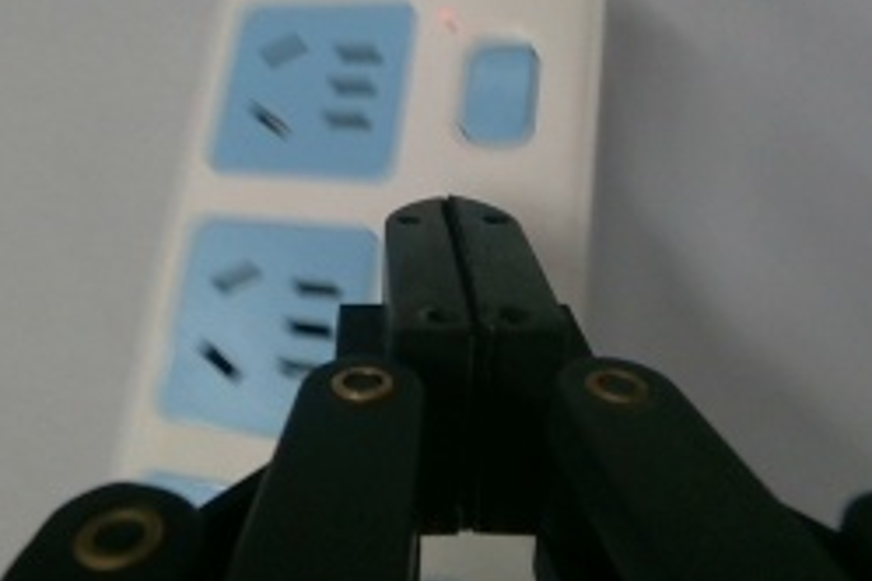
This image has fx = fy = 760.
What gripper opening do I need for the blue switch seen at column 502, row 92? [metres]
0.012m
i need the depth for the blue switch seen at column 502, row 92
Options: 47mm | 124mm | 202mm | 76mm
124mm
